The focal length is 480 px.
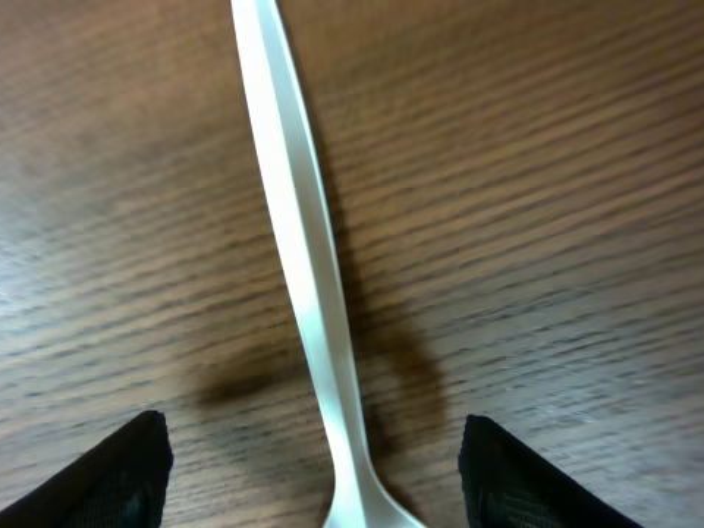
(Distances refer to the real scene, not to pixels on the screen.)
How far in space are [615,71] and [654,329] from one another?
5.5 cm

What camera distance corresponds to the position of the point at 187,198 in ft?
0.318

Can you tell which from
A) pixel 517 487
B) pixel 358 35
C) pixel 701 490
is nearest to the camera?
pixel 517 487

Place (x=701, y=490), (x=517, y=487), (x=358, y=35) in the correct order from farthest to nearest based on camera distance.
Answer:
(x=701, y=490), (x=358, y=35), (x=517, y=487)

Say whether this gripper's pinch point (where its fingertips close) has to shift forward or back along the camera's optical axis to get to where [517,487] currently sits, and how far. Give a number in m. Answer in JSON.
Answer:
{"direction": "back", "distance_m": 0.023}

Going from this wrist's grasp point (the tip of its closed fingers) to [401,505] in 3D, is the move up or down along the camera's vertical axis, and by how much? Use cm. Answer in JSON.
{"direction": "down", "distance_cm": 2.1}

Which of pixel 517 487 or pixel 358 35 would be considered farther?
pixel 358 35

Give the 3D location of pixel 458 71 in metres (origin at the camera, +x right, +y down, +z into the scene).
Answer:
(0.021, -0.039, 0.096)

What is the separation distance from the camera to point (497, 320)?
0.346 feet

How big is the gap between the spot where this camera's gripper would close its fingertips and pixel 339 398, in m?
0.012

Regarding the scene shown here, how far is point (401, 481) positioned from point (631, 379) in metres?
0.056

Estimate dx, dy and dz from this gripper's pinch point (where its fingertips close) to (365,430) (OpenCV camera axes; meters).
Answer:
(0.011, 0.003, 0.013)

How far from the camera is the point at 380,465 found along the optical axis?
0.109m

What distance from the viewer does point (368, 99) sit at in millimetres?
96

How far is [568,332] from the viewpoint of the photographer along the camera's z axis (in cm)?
10.7

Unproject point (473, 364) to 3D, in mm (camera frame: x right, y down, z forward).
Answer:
(26, 22, 107)

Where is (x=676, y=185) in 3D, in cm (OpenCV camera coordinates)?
(6.6, -1.6, 10.3)

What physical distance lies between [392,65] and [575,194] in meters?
0.047

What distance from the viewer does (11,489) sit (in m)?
0.105

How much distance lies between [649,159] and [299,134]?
0.072 m

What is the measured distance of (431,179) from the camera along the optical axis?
0.327 feet

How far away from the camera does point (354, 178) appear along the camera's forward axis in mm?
98

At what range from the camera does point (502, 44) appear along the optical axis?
0.316 ft

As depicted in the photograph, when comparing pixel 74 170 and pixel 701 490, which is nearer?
pixel 74 170

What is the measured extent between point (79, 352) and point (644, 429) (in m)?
0.128

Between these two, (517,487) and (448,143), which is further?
(448,143)
